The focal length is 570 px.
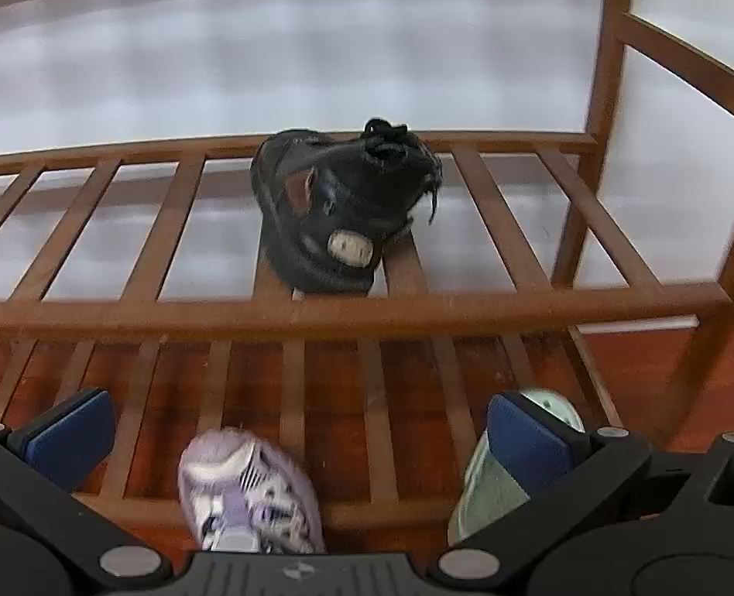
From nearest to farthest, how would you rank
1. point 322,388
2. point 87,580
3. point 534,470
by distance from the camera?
point 87,580 → point 534,470 → point 322,388

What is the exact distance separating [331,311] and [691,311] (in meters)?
0.194

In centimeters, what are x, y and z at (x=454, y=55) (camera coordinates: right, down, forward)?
(7.4, -19.3, 43.3)

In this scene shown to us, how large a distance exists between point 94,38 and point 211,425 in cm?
33.6

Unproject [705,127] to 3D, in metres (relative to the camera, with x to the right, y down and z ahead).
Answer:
(0.336, -0.157, 0.476)

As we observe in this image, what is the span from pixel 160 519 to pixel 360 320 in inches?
9.31

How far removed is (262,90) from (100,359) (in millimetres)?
330

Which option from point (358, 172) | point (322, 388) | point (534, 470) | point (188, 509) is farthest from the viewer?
point (322, 388)

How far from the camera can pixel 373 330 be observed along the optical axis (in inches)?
10.35

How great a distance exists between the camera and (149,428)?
50.2 cm

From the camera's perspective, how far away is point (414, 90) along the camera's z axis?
0.451m

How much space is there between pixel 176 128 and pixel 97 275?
193 mm

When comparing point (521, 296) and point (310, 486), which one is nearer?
point (521, 296)

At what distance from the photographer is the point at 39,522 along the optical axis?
0.059 meters

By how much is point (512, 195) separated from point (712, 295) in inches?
10.26

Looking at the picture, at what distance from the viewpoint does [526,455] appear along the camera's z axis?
0.110 meters

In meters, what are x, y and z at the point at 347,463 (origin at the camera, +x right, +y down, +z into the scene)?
(-0.015, 0.141, 0.481)

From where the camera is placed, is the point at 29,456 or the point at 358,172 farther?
the point at 358,172

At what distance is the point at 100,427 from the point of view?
0.112 meters

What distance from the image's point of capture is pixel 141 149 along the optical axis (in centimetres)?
40.5

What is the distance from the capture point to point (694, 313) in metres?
0.280

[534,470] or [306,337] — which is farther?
[306,337]

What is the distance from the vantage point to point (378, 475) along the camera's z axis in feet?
1.395
